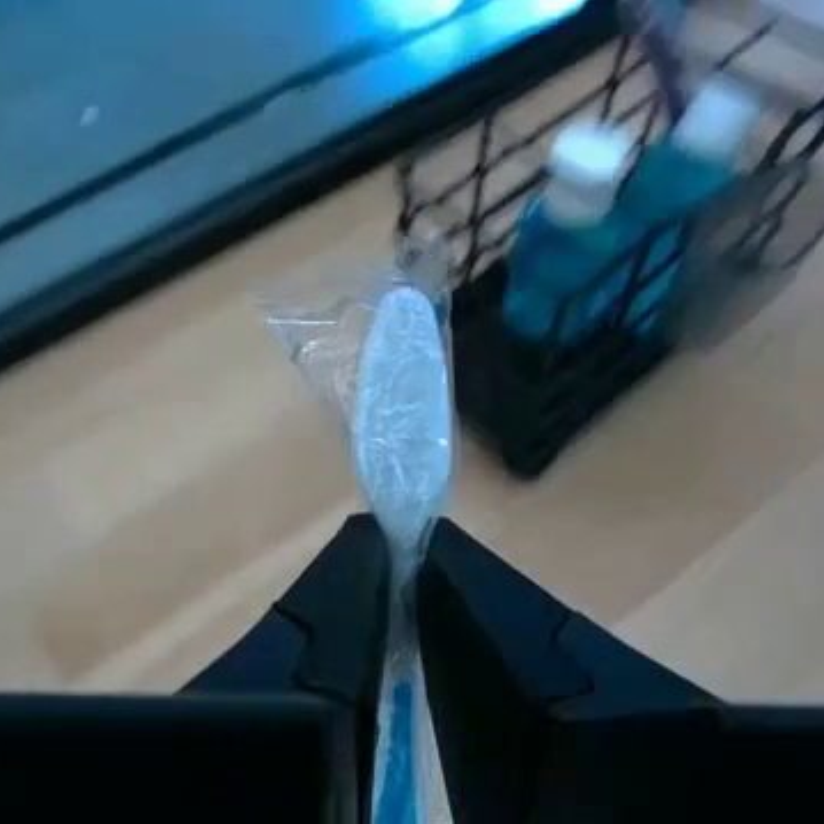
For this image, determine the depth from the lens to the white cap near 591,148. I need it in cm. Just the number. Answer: 23.3
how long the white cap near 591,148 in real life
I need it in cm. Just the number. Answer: 3.2
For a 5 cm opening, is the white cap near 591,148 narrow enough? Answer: Yes.
